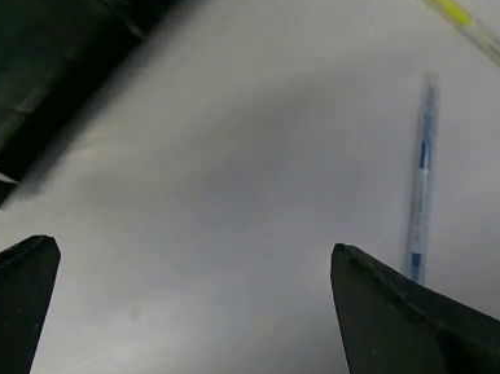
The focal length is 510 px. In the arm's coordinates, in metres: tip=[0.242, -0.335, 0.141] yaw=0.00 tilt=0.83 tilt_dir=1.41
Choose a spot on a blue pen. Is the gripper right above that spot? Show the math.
Blue pen: pixel (425, 155)
Spot straight below the gripper: (161, 212)
Gap right in the image ~ 0.151 m
Gap up in the image ~ 0.031 m
Image right, in the arm's axes = (cos(yaw), sin(yaw)) = (cos(0.00), sin(0.00)) = (1.000, 0.000)
Image up, in the arm's axes = (-sin(yaw), cos(yaw)) = (0.000, 1.000)
Move = gap right * image right + gap up * image up = 0.151 * (1.000, 0.000) + 0.031 * (0.000, 1.000) = (0.151, 0.031) m
New position = tip + move = (0.242, -0.335) + (0.151, 0.031) = (0.393, -0.304) m
Length of the move = sqrt(0.151**2 + 0.031**2) = 0.154 m
Lined up (within 0.02 m)? 0.154 >= 0.02, so no
